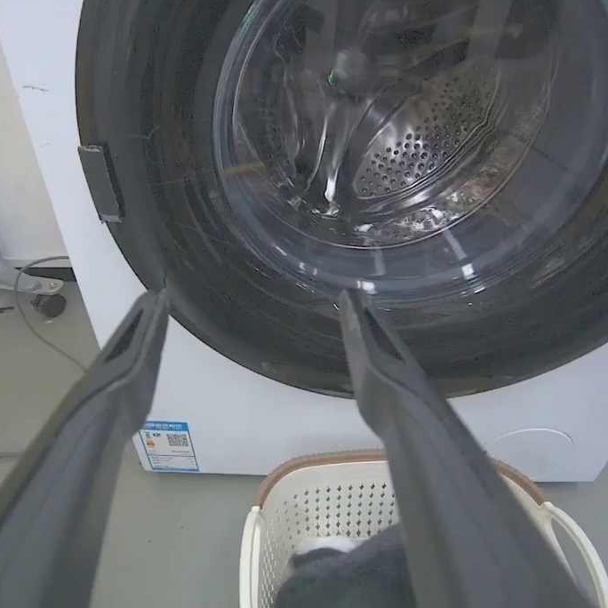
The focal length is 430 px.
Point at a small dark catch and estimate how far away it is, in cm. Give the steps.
Location: (102, 180)
Opposite edges: (89, 144), (114, 222)
Apparent size = sqrt((114 - 89)^2 + (222 - 144)^2) = 82 px
True size ≈ 6.0 cm
Distance = focal length * true size / apparent size = 430 * 6.0 / 82 = 31.5 cm
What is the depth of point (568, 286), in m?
0.35
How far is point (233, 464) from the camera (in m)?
0.58
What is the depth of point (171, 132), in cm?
33.6
